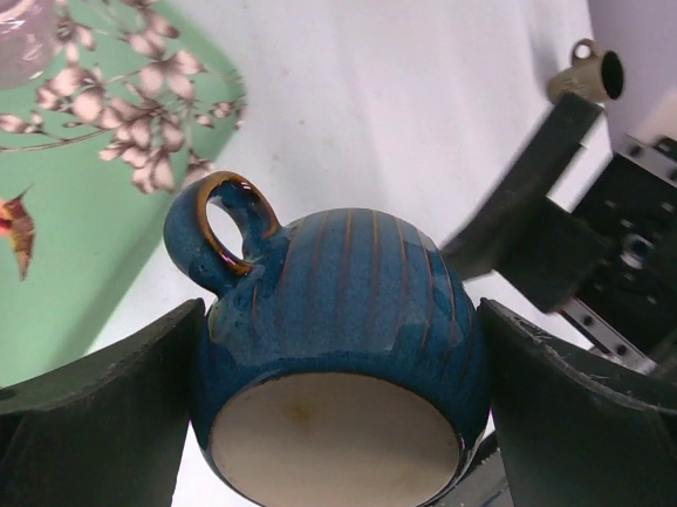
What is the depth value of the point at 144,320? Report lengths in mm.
381mm

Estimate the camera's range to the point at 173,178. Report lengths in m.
0.387m

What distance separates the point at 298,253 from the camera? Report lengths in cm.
11.3cm

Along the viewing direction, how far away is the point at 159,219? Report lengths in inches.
15.0in

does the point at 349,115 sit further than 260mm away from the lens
yes

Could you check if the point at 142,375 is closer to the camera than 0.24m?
yes

